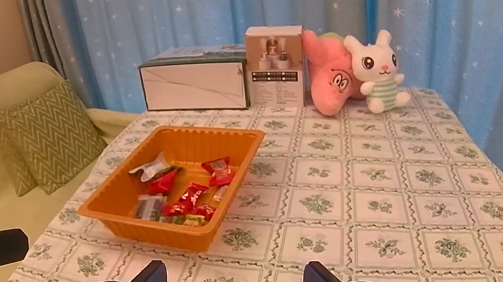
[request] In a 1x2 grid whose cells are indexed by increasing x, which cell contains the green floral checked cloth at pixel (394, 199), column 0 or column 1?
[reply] column 1
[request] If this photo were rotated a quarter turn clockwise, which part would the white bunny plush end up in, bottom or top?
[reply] bottom
